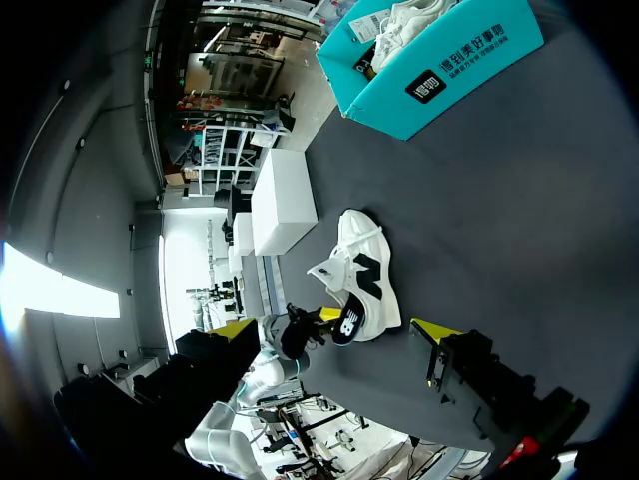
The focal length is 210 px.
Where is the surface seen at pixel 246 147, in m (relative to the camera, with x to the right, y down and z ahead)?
(-1.890, -2.110, 3.854)

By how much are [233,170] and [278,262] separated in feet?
13.195

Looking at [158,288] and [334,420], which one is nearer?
[334,420]

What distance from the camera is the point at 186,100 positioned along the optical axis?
2.029 metres

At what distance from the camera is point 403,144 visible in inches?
14.77

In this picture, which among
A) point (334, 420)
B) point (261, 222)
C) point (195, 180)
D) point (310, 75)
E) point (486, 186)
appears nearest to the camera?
point (486, 186)

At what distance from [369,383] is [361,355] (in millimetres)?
91

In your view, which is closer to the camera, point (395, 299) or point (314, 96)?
point (395, 299)

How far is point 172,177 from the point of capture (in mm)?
3539

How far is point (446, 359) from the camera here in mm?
63

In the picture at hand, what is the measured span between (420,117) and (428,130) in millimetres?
33

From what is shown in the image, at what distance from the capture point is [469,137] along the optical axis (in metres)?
0.256

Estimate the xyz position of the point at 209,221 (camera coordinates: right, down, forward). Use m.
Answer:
(-2.601, -0.513, 3.785)

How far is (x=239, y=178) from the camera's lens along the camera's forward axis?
4.431 meters

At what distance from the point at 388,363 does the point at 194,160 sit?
13.907ft

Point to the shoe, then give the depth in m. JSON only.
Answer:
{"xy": [364, 275], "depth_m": 0.404}

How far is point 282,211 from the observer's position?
0.626 meters

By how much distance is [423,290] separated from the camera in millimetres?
361
